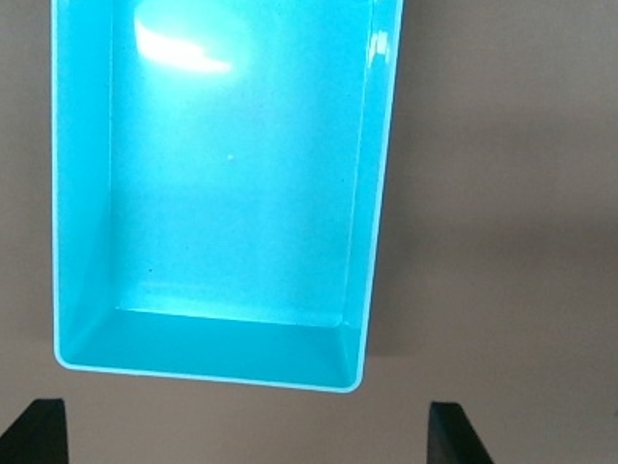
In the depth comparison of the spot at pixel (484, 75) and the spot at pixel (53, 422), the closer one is the spot at pixel (53, 422).
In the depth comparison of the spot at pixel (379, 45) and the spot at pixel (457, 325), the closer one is the spot at pixel (379, 45).
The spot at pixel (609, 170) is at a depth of 54.2 cm.
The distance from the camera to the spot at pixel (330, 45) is 51.2 cm.
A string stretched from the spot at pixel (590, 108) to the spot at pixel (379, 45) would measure 19.7 cm.
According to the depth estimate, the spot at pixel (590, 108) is 52.8 cm from the camera.
